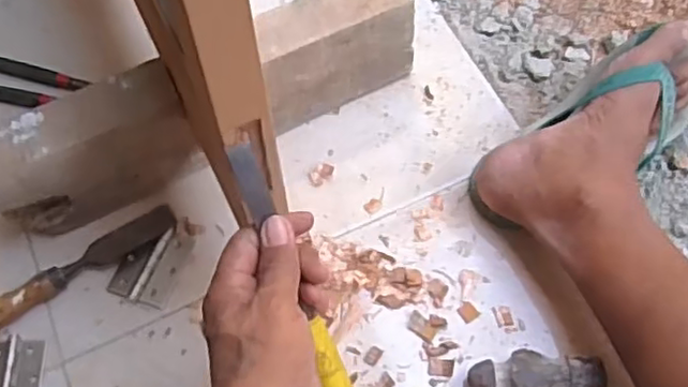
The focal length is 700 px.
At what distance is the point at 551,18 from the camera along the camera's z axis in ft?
2.668

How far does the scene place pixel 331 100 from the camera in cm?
73.1

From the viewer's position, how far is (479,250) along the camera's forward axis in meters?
0.664

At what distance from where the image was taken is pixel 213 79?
38.5cm

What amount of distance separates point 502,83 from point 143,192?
1.302ft

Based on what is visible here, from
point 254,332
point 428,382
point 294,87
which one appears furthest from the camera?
point 294,87

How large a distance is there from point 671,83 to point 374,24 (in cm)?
28.3

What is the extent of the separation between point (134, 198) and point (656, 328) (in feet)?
1.623

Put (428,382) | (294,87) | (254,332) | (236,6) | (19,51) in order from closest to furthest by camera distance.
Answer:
(236,6) → (254,332) → (428,382) → (294,87) → (19,51)

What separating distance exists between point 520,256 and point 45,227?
0.457 meters

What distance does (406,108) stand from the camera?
741mm

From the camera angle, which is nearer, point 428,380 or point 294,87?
point 428,380

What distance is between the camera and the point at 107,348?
2.101 feet

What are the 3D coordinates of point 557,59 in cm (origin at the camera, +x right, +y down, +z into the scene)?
(23.7, -14.8, 77.2)

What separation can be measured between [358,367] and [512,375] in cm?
13.4

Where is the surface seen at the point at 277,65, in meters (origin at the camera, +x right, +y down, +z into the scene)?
(-0.062, -0.118, 0.647)

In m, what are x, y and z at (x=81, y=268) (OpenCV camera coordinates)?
(-0.250, 0.072, 0.668)

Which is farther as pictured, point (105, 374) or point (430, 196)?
point (430, 196)

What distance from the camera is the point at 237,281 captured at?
426mm

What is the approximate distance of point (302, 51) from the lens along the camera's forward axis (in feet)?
2.135

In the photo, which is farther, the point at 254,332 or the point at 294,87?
the point at 294,87

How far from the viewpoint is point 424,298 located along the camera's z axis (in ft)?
2.100

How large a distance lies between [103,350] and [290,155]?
10.19 inches
